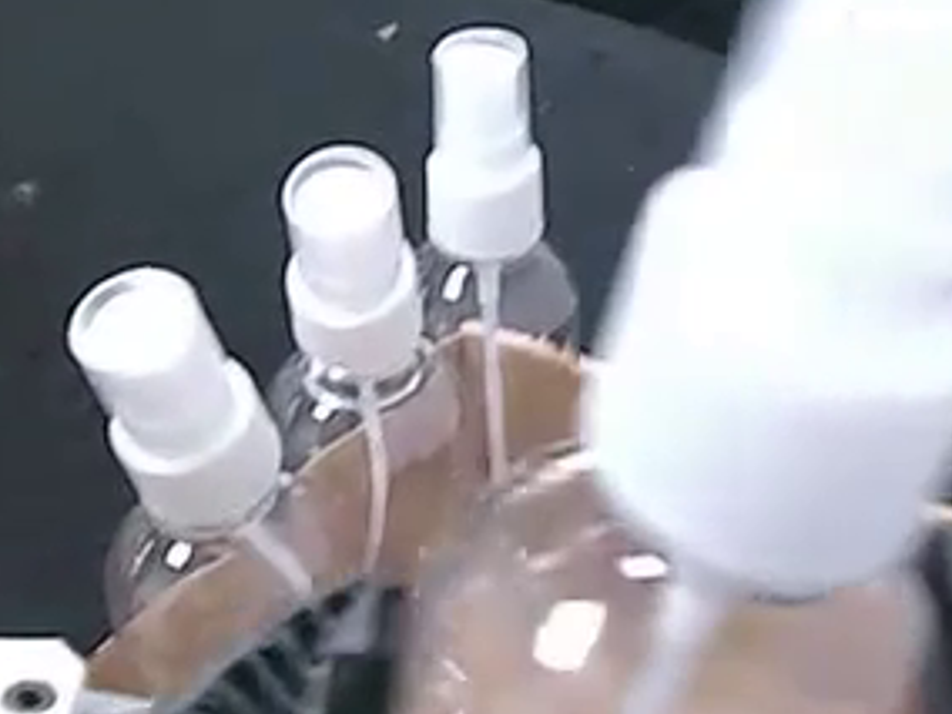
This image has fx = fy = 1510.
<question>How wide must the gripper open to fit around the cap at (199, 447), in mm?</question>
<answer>approx. 20 mm</answer>
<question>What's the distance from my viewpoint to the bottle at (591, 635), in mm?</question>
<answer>approx. 103 mm</answer>
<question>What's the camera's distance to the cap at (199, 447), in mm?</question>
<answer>approx. 216 mm</answer>
